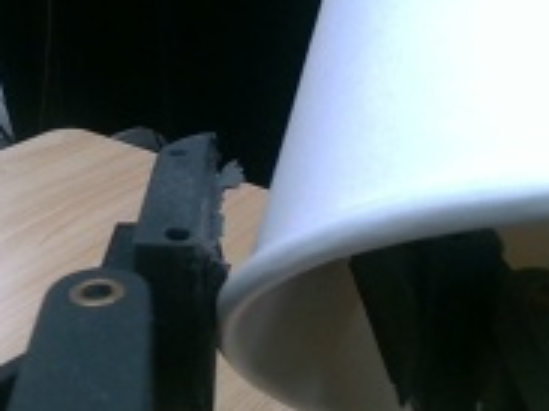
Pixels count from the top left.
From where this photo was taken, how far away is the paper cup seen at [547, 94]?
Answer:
2.3 inches or so.
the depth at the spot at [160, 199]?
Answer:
3.5 inches from the camera.
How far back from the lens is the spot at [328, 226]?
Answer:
I'd estimate 2.5 inches.
